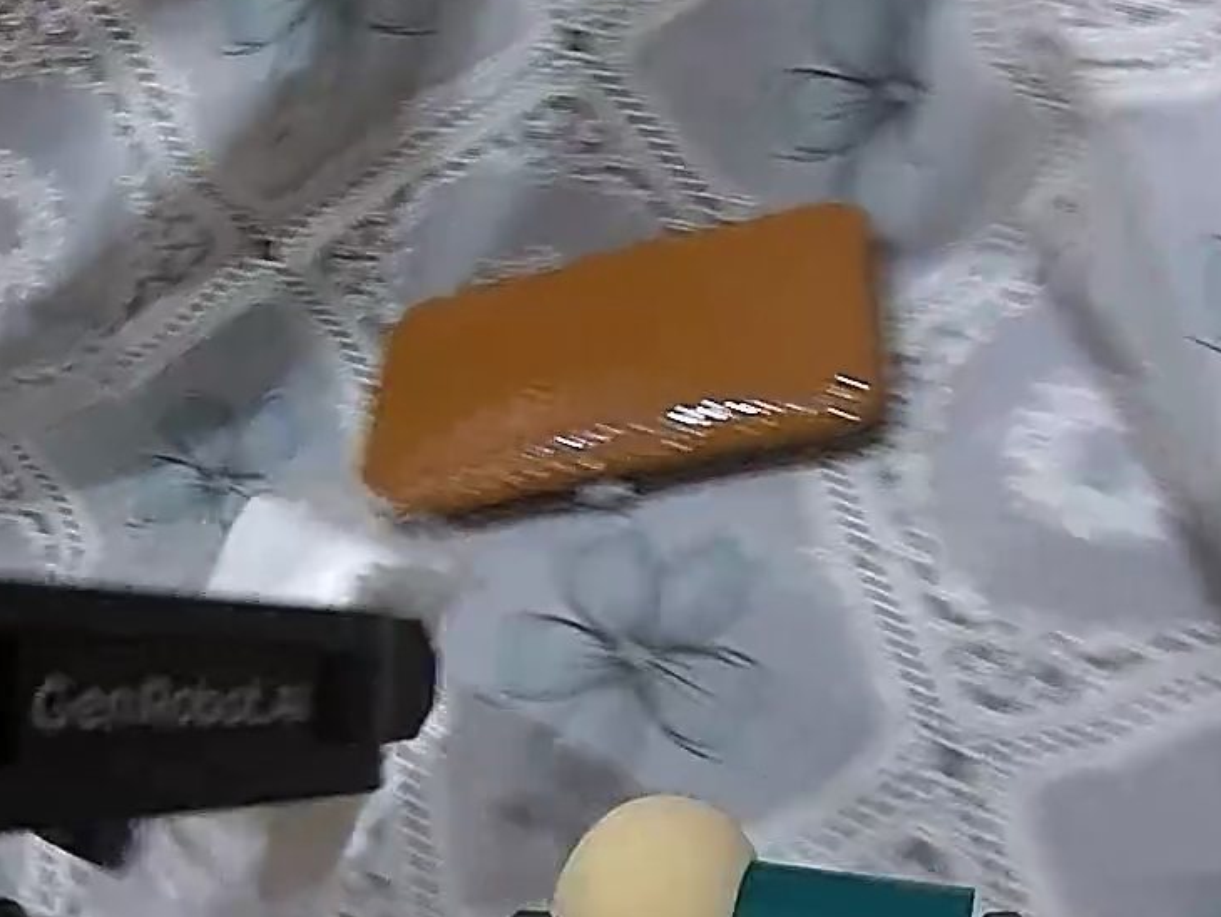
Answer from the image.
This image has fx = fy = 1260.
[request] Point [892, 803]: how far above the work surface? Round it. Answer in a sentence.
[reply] Its height is 0.00 meters.
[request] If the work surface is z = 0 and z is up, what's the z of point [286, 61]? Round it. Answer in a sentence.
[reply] Its height is 0.11 meters.
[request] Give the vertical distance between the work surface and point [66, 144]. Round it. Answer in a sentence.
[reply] Its height is 0.12 meters.
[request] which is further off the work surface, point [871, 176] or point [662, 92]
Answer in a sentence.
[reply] Point [662, 92] is higher.
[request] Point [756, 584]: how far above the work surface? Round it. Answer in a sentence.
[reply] Its height is 0.00 meters.
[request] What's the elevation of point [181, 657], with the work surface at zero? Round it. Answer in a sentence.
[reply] Its height is 0.17 meters.
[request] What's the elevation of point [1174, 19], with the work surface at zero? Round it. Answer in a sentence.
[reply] It's 0.09 meters up.
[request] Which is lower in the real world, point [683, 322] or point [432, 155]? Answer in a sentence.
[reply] It's point [683, 322].
